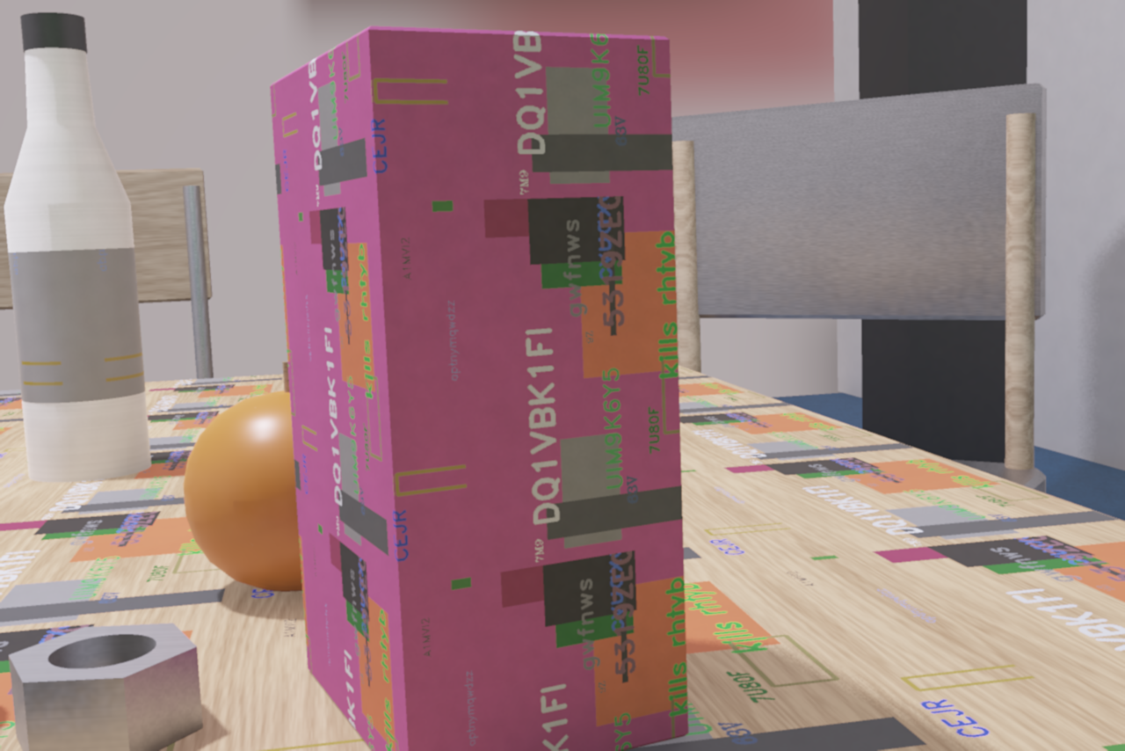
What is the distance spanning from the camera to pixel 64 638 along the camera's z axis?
30.2cm

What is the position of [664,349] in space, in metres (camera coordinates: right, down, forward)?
(0.022, -0.006, 0.267)

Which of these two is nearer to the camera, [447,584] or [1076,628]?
[447,584]

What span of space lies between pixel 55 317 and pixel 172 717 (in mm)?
372

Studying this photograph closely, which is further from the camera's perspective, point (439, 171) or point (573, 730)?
point (573, 730)

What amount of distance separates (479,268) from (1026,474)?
111.1cm

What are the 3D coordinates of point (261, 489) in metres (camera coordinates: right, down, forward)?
(-0.092, 0.035, 0.376)

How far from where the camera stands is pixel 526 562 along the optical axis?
0.258 metres

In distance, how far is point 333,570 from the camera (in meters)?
0.295

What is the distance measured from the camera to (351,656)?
0.287m

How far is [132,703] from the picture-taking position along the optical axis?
0.903 feet

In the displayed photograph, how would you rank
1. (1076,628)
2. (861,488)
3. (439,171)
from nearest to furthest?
1. (439,171)
2. (1076,628)
3. (861,488)

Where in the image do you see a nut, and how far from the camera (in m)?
(109, 696), 0.273 m

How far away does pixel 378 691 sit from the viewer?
0.267 metres

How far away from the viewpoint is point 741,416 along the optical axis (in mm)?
741

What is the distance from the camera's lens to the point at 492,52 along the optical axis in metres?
0.244

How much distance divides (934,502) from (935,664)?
190 mm

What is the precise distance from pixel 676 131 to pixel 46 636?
117.0 centimetres

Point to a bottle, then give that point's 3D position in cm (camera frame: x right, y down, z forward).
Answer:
[73, 274], at (-24.0, -4.9, 60.4)
